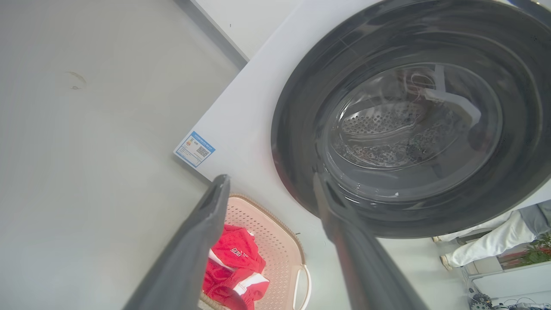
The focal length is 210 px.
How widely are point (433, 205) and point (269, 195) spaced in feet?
1.217

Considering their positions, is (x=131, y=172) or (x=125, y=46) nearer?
(x=131, y=172)

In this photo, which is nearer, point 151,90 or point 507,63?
point 507,63

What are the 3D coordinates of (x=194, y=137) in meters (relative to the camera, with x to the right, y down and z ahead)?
(-0.198, -0.069, 0.514)

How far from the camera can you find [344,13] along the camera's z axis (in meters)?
0.287

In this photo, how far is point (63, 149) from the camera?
1.401ft

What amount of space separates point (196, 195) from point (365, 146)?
46.3 cm

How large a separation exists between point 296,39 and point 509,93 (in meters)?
0.318

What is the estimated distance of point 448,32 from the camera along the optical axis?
9.93 inches

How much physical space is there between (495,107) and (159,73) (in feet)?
2.860

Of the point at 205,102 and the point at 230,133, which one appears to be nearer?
the point at 230,133

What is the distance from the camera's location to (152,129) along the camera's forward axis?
0.597 meters

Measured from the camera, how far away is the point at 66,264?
0.354m

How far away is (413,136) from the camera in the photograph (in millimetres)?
414

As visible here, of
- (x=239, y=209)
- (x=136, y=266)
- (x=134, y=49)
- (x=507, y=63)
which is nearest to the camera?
(x=507, y=63)

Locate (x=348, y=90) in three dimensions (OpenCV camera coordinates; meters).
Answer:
(0.121, -0.126, 0.351)

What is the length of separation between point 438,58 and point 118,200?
0.647m

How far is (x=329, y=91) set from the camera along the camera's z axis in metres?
0.347

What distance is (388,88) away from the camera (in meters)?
0.363

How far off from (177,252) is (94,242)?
1.566 ft

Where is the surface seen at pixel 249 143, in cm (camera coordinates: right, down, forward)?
(-6.1, -5.0, 48.0)

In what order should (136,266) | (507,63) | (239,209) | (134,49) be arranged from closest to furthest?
(507,63)
(136,266)
(239,209)
(134,49)

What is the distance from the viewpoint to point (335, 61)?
310 mm
